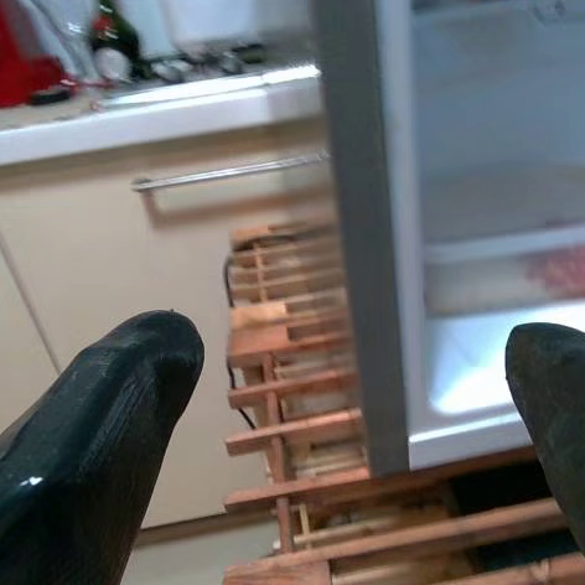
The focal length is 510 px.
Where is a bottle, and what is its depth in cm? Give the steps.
Location: (113, 36)
Edges: (89, 40), (135, 31)
Span in the image = √((135 - 89)² + (40 - 31)²) = 47 px
Physical span ≈ 8.6 cm
Distance = focal length × physical span / span in the image = 510 × 8.6 / 47 = 93.3 cm
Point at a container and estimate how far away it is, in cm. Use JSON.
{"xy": [514, 237], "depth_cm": 31.1}
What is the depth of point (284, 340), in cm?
41.4
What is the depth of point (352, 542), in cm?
24.9
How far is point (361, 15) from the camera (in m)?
0.171
